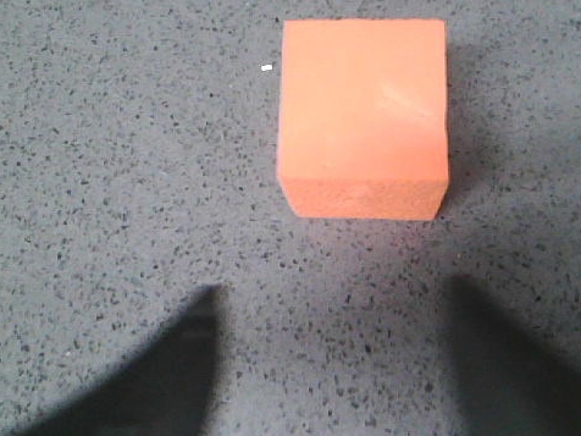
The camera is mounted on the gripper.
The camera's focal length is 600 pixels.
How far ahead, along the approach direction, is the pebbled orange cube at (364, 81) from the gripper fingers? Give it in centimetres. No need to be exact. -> Approximately 11cm.
